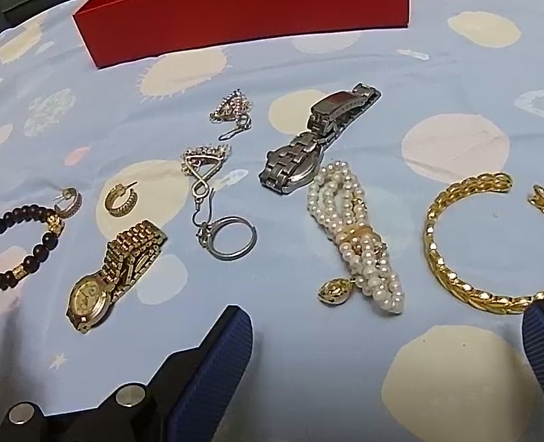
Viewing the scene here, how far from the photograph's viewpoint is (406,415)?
0.377 ft

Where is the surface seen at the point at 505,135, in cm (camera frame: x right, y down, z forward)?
(10.4, -3.9, 16.8)

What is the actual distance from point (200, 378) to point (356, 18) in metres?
0.23

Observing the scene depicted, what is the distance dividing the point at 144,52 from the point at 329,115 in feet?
0.57

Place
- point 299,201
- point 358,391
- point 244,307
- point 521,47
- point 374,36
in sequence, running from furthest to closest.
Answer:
point 374,36, point 521,47, point 299,201, point 244,307, point 358,391

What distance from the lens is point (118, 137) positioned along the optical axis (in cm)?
23.8

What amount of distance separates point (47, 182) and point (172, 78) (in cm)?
10.3

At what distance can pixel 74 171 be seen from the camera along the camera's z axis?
0.23m

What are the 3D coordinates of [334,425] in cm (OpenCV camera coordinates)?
(1.6, 6.3, 12.0)

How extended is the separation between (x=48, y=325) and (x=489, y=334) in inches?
7.12

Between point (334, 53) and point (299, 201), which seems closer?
point (299, 201)

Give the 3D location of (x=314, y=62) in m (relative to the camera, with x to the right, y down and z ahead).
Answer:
(0.022, -0.092, 0.235)

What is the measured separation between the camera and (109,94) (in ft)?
0.90

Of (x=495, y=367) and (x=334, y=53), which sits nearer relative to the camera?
(x=495, y=367)

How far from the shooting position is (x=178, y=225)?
18.5 cm

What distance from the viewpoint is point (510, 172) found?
155 mm

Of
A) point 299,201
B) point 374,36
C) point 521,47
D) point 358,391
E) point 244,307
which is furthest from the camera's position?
point 374,36

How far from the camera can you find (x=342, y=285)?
5.66 inches

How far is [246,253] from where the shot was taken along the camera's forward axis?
167mm

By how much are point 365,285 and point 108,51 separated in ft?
0.87

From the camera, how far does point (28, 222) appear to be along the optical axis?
8.53 inches

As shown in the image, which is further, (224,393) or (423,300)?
(423,300)

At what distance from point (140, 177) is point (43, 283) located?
74 mm
